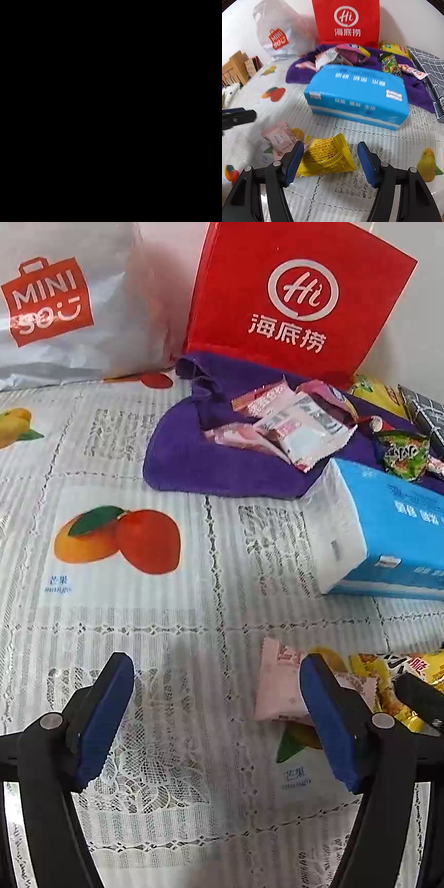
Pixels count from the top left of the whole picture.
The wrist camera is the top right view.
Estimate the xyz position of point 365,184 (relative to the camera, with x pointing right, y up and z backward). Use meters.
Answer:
(0.043, -0.096, -0.108)

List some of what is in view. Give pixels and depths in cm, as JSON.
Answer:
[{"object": "blue tissue pack", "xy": [356, 95], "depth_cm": 13.4}, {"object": "yellow packet", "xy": [328, 155], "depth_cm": 9.5}]

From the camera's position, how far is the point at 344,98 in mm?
137

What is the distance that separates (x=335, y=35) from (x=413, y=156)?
0.423 metres

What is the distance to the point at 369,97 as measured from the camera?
131mm

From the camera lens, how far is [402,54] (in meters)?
0.291

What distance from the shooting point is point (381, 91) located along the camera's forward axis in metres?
0.133

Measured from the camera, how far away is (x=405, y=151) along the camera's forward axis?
131 mm

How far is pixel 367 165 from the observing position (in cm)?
8.0

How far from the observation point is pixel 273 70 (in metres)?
0.342

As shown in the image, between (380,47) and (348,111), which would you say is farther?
(380,47)

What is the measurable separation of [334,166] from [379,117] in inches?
3.56

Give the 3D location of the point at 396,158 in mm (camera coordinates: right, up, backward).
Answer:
(97, -72, -127)

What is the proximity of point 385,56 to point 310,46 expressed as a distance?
0.986ft

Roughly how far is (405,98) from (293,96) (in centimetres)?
22.2

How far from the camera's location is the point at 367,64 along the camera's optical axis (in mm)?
287

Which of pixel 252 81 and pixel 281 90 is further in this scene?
pixel 252 81

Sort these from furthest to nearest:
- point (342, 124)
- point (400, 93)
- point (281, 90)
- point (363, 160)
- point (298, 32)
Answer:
point (298, 32), point (281, 90), point (342, 124), point (400, 93), point (363, 160)
